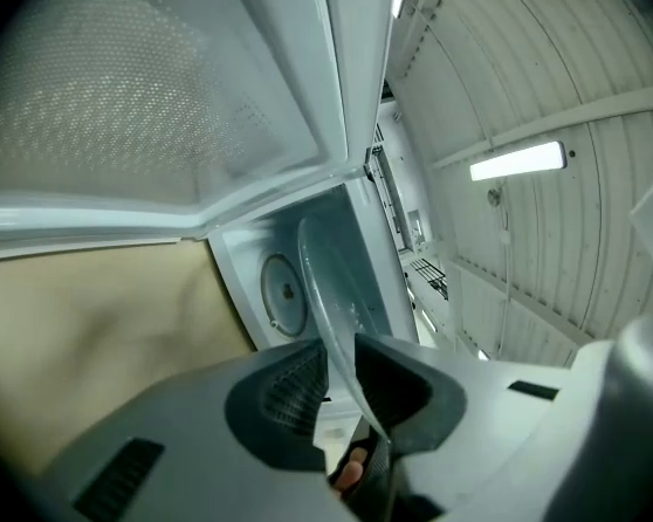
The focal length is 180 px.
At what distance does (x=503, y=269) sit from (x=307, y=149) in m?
3.09

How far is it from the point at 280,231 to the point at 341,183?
25.1 centimetres

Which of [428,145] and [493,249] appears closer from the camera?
[493,249]

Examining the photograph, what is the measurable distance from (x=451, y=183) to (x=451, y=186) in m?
0.07

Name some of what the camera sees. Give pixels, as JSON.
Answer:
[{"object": "plate", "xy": [328, 295]}]

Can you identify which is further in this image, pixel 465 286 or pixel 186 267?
pixel 465 286

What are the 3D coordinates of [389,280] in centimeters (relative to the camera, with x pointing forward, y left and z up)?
(19.6, -7.2, -2.3)

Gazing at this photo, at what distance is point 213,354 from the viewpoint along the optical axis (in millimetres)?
200

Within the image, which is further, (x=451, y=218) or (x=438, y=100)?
(x=451, y=218)

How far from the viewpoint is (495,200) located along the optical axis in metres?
1.30

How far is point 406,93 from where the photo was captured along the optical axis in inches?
87.42

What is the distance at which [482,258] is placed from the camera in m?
2.27

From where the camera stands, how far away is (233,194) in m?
0.15

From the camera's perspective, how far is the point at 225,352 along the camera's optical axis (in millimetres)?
218

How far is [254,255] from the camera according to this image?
0.28 m

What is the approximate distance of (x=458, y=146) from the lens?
1859mm

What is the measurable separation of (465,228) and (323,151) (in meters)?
3.46

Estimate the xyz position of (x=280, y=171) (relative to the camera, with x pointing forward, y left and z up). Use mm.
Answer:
(138, 41, 76)
